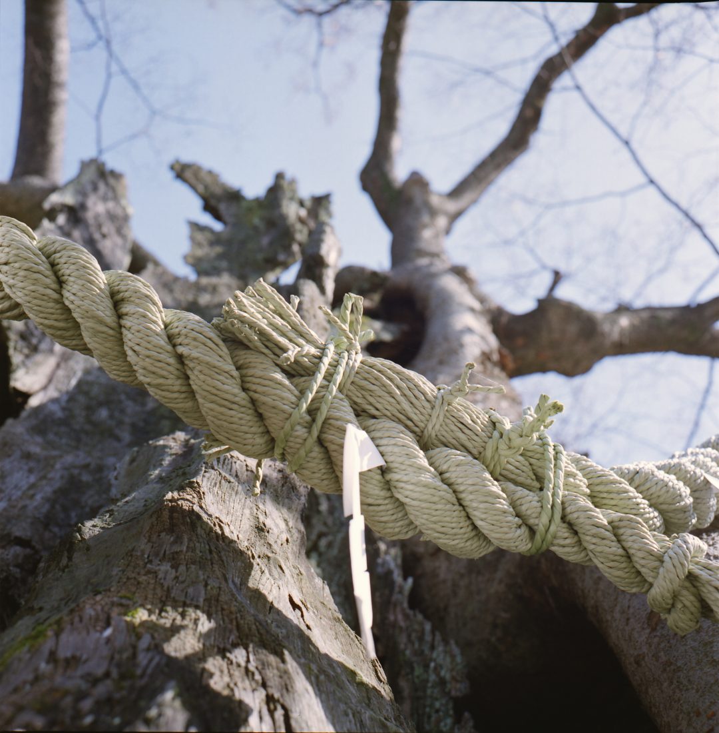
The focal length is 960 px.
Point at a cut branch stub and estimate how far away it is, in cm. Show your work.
Pixel: (250, 226)
Opposite edges: (190, 222), (328, 221)
Apparent size = √((328 − 190)² + (222 − 221)²) = 138 px
Physical size ≈ 30.2 cm
Distance = focal length × physical size / apparent size = 960 × 30.2 / 138 = 210.1 cm
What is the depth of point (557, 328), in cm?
229.6
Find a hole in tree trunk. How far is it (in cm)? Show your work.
Pixel: (402, 317)
Opposite edges: (398, 287), (401, 365)
Apparent size = √((401 − 398)² + (365 − 287)²) = 78 px
Physical size ≈ 18.7 cm
Distance = focal length × physical size / apparent size = 960 × 18.7 / 78 = 230.2 cm
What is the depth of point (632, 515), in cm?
123.4
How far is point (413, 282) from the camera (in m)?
2.342
